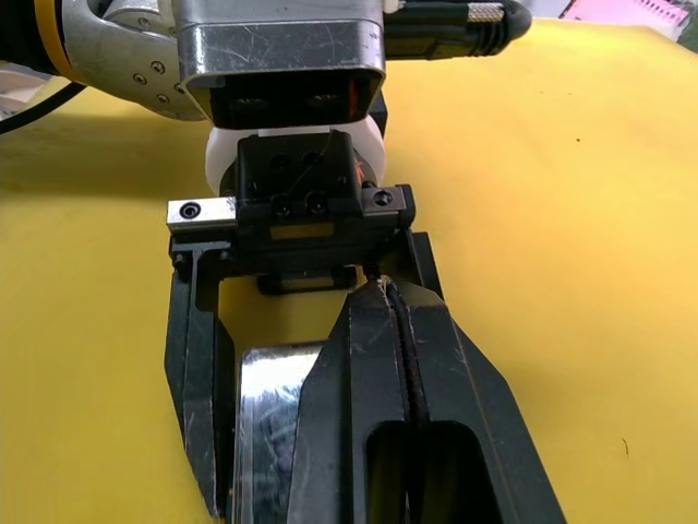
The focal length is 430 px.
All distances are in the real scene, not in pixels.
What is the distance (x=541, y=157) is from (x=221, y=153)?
168 mm

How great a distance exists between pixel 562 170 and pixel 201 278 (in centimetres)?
18.7

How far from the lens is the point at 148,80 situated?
176 millimetres

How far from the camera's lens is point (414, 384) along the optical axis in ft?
0.211

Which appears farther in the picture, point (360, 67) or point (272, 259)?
point (272, 259)

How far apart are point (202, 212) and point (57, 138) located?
0.138m

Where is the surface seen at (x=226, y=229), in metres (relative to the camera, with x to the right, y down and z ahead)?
(-0.036, -0.009, 0.127)

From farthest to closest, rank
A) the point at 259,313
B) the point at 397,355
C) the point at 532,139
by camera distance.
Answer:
the point at 532,139, the point at 259,313, the point at 397,355

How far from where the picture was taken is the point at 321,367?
0.228 ft

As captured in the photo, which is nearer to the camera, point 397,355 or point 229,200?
point 397,355

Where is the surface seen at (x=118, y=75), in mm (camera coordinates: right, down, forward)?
(-95, -76, 176)

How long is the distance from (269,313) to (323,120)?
73mm

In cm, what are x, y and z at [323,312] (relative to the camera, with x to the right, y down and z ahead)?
(-0.9, 1.9, 15.5)

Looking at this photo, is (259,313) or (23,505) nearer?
(23,505)

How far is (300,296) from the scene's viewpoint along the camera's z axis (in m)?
0.159

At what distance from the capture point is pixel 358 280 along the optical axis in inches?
6.39

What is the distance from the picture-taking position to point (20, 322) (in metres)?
0.139

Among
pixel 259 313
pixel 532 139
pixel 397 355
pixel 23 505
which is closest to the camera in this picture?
pixel 397 355

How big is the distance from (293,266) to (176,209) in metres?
0.042

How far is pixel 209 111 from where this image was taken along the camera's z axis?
3.67 inches

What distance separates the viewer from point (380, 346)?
6.9 centimetres

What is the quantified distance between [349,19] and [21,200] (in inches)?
6.79

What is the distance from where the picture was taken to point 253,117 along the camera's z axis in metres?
0.101
